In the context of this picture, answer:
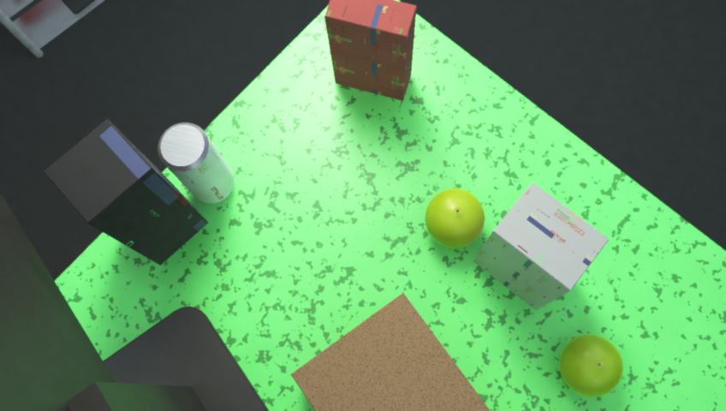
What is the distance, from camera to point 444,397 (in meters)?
0.693

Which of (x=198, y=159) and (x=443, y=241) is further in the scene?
(x=443, y=241)

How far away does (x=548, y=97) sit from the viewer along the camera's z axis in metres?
1.860

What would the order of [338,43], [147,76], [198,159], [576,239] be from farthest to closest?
[147,76] → [338,43] → [198,159] → [576,239]

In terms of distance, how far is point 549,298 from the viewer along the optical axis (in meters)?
0.725

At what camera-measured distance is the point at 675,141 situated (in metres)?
1.818

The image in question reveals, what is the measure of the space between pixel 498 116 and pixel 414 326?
0.982ft

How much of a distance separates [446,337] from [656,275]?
0.251 metres

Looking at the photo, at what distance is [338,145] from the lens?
2.833 ft

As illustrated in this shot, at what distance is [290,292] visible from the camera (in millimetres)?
819

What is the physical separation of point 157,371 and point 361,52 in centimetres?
42.0

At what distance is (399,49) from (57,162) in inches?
13.97

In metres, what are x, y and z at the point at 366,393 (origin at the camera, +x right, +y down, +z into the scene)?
(0.004, 0.184, 0.696)

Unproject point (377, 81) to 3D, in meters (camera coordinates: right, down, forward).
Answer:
(0.017, -0.147, 0.843)

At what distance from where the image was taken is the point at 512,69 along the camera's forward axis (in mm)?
1883

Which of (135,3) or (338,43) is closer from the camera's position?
(338,43)

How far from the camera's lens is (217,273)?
2.714 ft

